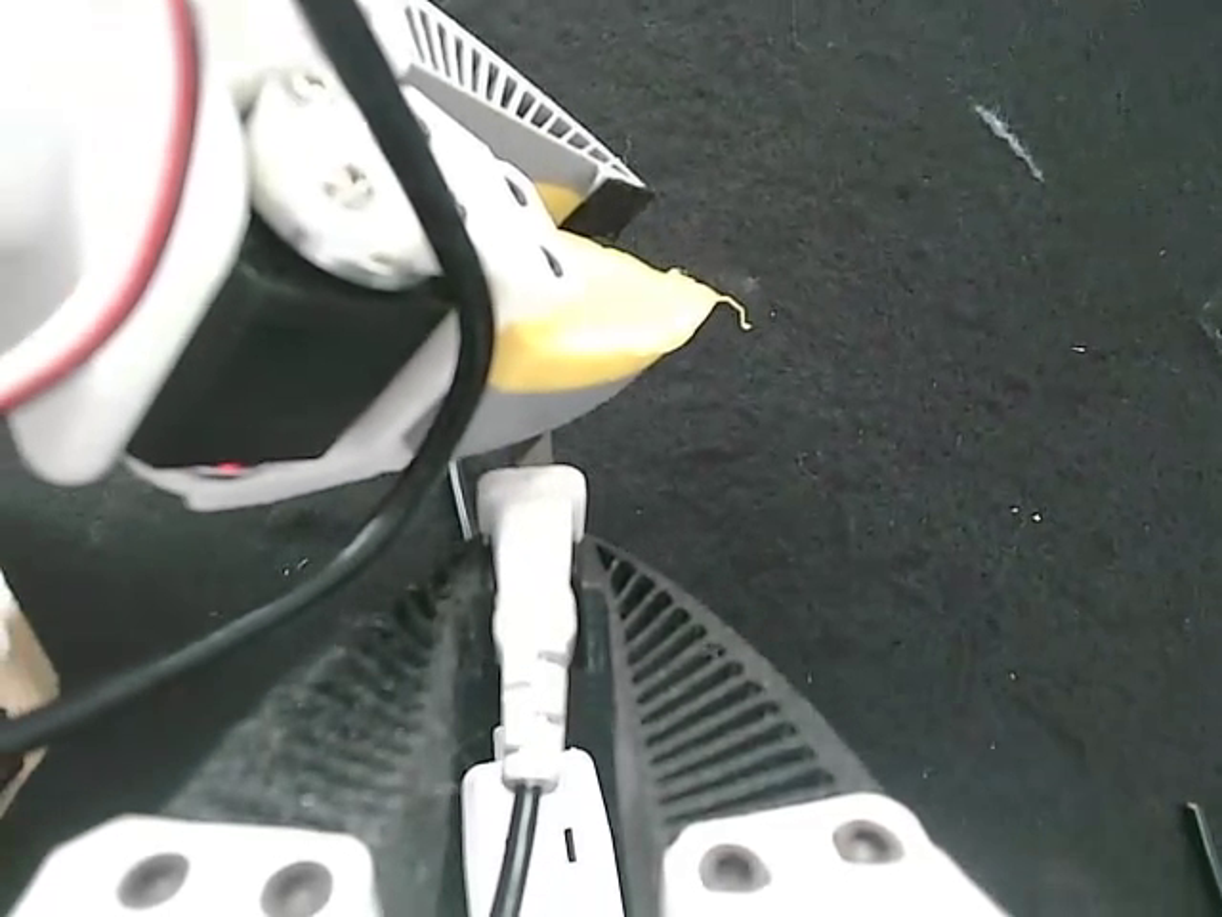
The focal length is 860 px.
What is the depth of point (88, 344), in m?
0.074
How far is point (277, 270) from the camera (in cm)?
7.6
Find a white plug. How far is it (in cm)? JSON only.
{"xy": [531, 507], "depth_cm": 12.8}
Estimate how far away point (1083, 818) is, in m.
0.214
